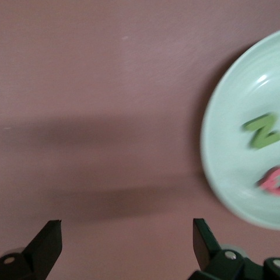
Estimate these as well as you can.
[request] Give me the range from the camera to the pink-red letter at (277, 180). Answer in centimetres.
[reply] 24.1 cm
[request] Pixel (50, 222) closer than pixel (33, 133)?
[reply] yes
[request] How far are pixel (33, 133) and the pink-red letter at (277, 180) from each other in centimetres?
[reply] 26.2 cm
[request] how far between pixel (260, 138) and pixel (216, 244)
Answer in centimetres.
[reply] 15.3 cm
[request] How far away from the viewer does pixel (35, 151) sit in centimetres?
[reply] 23.3 cm
